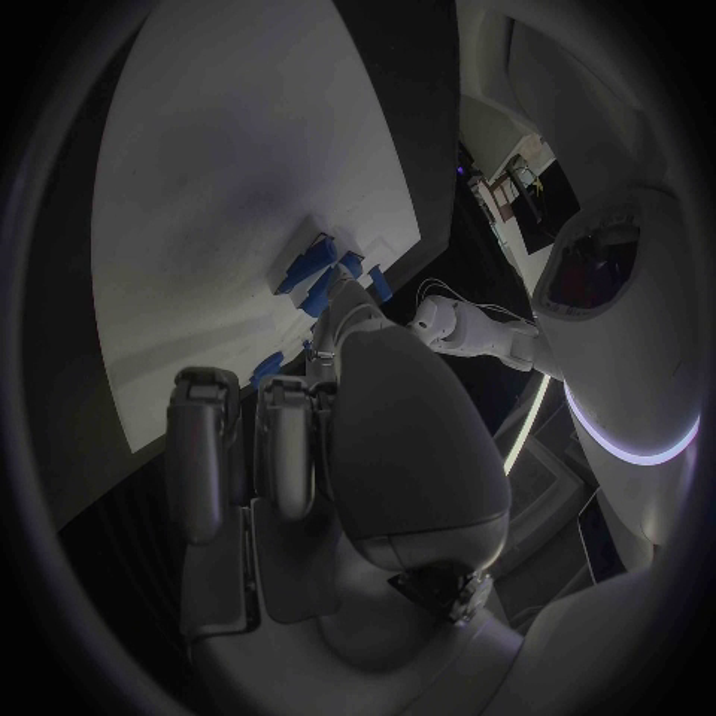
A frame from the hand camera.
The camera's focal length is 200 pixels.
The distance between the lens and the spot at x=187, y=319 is 0.105 meters.
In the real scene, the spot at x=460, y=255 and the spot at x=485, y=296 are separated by 0.290 meters, point to point.
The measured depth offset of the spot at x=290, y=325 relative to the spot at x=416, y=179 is 0.112 meters.
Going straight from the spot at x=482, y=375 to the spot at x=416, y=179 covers 1.353 meters.
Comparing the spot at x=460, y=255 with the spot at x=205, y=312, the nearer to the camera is the spot at x=205, y=312.
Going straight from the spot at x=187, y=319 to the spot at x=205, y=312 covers 0.014 meters.
